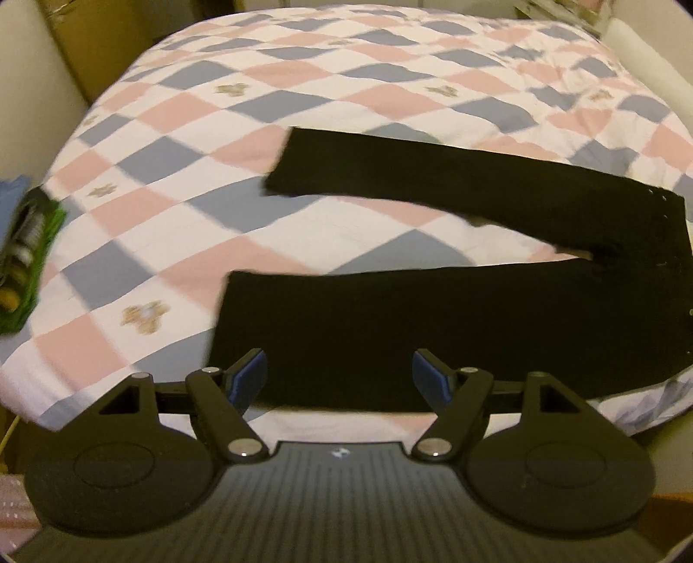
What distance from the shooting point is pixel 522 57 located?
2.468 feet

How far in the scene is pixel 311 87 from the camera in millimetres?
648

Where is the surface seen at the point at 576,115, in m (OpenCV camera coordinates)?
(0.601, -0.412, 0.576)

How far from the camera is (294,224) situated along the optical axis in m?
0.467

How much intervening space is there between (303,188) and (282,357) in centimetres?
26.6

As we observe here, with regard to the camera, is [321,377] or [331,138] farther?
[331,138]

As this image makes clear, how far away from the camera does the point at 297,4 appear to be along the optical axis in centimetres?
153.2

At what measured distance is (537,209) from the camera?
0.455 m

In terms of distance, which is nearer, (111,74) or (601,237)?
(601,237)

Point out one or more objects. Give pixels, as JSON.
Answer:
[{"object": "green package", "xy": [26, 256]}]

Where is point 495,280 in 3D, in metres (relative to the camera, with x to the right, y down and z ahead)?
(0.209, 0.005, 0.402)

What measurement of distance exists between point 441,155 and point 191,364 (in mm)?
509

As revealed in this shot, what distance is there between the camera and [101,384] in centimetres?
33.1

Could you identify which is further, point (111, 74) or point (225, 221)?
point (111, 74)

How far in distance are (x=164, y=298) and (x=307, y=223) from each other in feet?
0.769

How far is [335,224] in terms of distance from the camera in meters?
0.462

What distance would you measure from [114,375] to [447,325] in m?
0.443

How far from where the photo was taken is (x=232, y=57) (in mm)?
699
